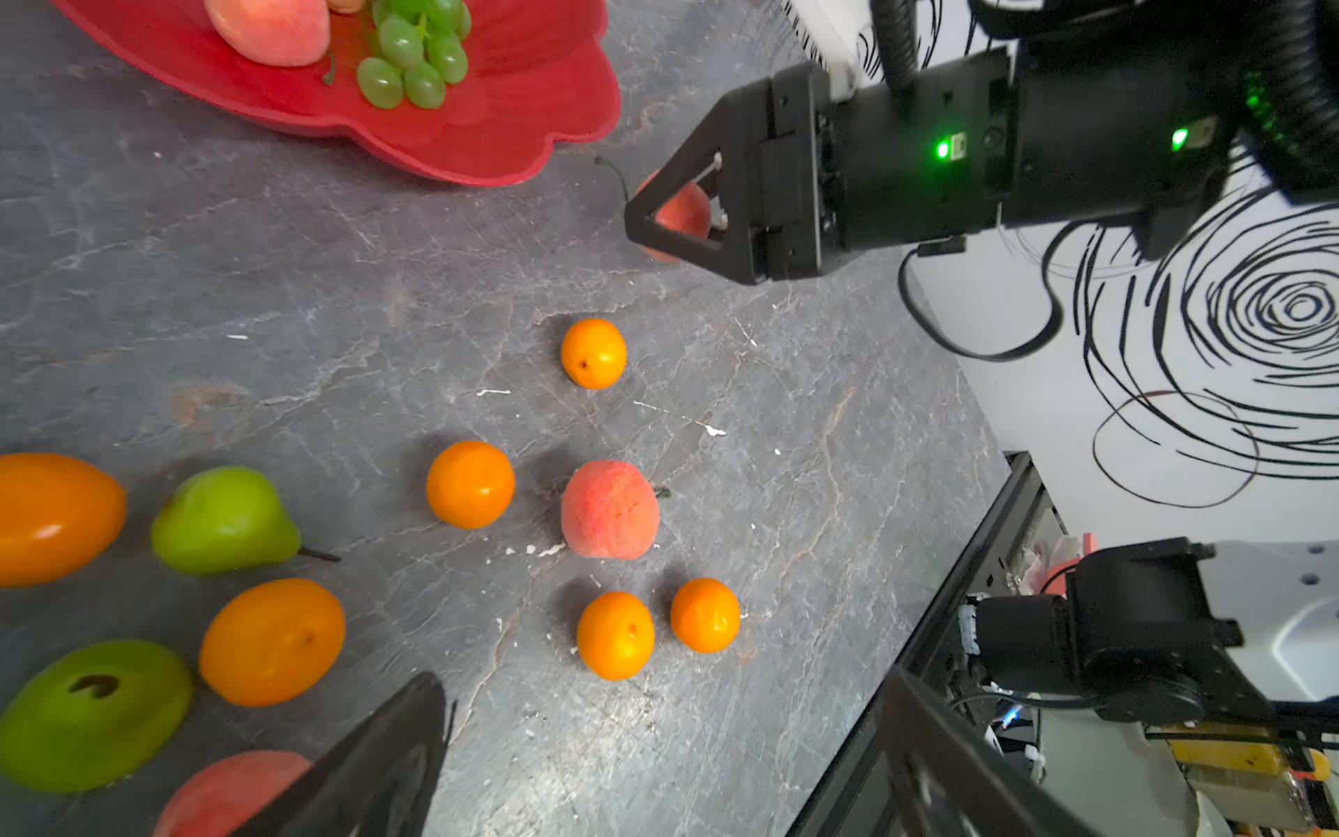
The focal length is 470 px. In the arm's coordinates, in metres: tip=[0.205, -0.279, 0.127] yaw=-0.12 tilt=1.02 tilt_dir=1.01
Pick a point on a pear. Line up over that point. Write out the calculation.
Pear: pixel (223, 522)
Where the gripper would land: (490, 667)
Error right in the picture ≈ -0.089 m
Error up in the picture ≈ 0.039 m
Picture right, in the arm's axes = (cos(yaw), sin(yaw)) = (cos(-0.12), sin(-0.12)) = (0.993, -0.120)
Picture up, in the arm's axes = (-sin(yaw), cos(yaw)) = (0.120, 0.993)
Move = error right · picture right + error up · picture up = -0.089 · (0.993, -0.120) + 0.039 · (0.120, 0.993) = (-0.084, 0.049) m
Goal = tip + move = (0.205, -0.279) + (-0.084, 0.049) = (0.121, -0.230) m
Length of the move = √((-0.084)² + 0.049²) = 0.097 m
Lined up before the move (within 0.02 m)? 0.097 ≥ 0.02, so no
